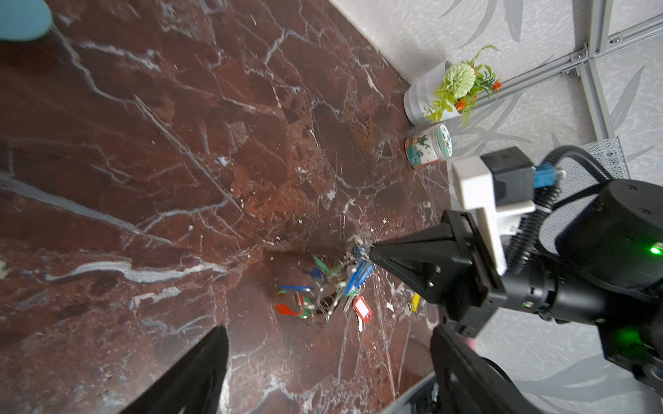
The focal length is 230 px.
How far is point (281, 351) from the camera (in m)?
0.286
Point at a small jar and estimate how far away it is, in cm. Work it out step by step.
Location: (429, 144)
Endpoints: (423, 131), (434, 162)
Size in the image = sqrt((434 - 423)^2 + (162 - 131)^2) = 33 px
Physical size: about 7.7 cm
Depth = focal length * physical size / size in the image = 230 * 7.7 / 33 = 53.7 cm
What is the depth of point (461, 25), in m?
0.567
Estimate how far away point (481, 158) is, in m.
0.176
